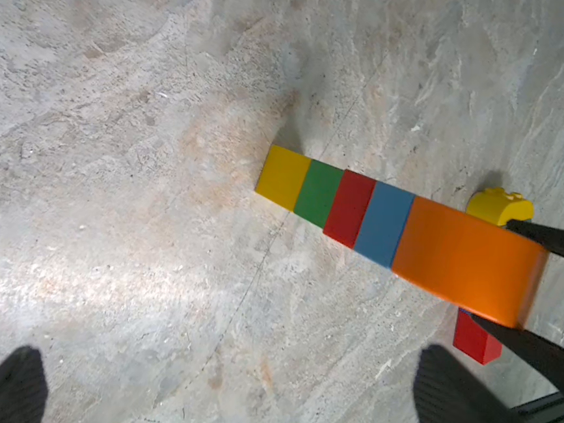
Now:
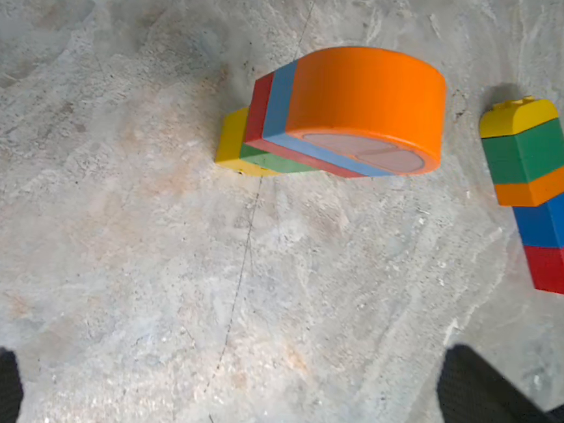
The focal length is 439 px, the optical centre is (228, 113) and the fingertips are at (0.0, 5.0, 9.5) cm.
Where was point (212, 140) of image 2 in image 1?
[262, 163]
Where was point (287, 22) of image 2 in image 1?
[360, 64]
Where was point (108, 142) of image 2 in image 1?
[171, 142]
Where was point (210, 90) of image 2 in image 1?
[275, 114]
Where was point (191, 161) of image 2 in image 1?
[238, 178]
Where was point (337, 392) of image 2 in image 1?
[286, 403]
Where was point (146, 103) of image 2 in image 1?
[217, 111]
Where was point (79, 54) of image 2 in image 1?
[170, 42]
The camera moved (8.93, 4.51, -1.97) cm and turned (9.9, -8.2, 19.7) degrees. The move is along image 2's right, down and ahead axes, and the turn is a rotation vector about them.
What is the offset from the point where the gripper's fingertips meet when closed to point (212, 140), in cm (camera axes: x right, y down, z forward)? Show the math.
Same point in image 1: (262, 163)
Lens distortion: small
With the camera's turn undone = (262, 163) rotated by (-9.9, 8.2, -19.7) degrees = (357, 216)
Shift in x = 357 - 212 = 145 px
Pixels from centre = 357 - 228 = 129 px
Depth = (focal length * move right - pixels from centre * move ahead) / shift = (439 * 8.93 - 129 * (-1.97)) / 145 = (3920.27 - (-254.13)) / 145 = 4174.4 / 145 = 28.8 cm
Right of the camera: about -1.1 cm
Down from the camera: about 1.6 cm
From the fingertips = (right, down, depth) - fingertips = (-1.1, 1.6, 28.8) - (0.0, 5.0, 9.5) = (-1.1, -3.4, 19.3) cm
Between the fingers? no
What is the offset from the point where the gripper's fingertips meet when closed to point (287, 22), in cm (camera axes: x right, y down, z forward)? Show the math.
Same point in image 1: (360, 64)
Lens distortion: small
With the camera's turn undone = (360, 64) rotated by (-9.9, 8.2, -19.7) degrees = (416, 84)
Shift in x = 416 - 287 = 129 px
Pixels from centre = 416 - 228 = 188 px
Depth = (focal length * move right - pixels from centre * move ahead) / shift = (439 * 8.93 - 188 * (-1.97)) / 129 = (3920.27 - (-370.36)) / 129 = 4290.63 / 129 = 33.3 cm
Right of the camera: about 4.4 cm
Down from the camera: about -6.5 cm
From the fingertips = (right, down, depth) - fingertips = (4.4, -6.5, 33.3) - (0.0, 5.0, 9.5) = (4.4, -11.5, 23.8) cm
Between the fingers? no
